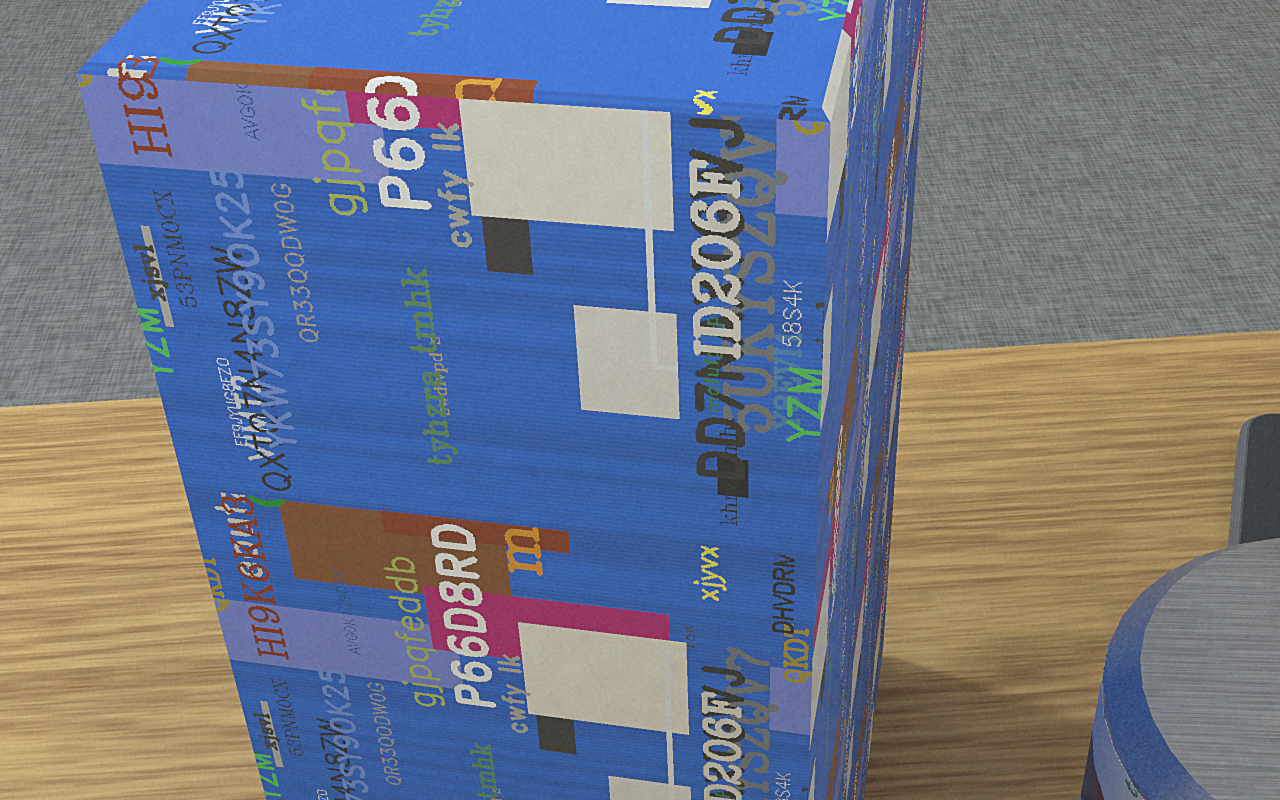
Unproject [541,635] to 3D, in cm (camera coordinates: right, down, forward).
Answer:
(-1.0, 2.4, 17.4)

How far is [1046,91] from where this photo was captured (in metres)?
2.152

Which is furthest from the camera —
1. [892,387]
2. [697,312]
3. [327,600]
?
[892,387]

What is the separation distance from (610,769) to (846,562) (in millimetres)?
43

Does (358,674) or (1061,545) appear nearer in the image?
(358,674)

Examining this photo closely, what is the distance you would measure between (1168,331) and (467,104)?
1.691 meters

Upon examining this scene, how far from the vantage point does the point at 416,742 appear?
0.189m

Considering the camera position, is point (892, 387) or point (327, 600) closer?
point (327, 600)

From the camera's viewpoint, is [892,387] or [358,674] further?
[892,387]

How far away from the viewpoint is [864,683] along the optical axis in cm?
29.9

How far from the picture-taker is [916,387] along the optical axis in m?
0.462

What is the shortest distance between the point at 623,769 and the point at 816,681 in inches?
0.94

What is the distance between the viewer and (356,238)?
148 millimetres

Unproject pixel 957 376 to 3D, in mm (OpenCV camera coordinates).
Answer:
(86, -6, 466)

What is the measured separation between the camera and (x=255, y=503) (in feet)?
0.561

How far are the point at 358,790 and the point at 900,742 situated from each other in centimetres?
19.2

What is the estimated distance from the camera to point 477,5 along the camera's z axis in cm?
15.0

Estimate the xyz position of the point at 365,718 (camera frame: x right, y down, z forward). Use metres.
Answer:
(-0.030, 0.035, 0.188)

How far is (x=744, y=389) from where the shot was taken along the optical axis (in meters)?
0.150

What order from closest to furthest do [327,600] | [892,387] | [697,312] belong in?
[697,312], [327,600], [892,387]

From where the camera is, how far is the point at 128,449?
1.490 feet

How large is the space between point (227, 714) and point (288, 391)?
9.27 inches

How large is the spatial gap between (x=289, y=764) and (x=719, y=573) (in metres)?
0.063
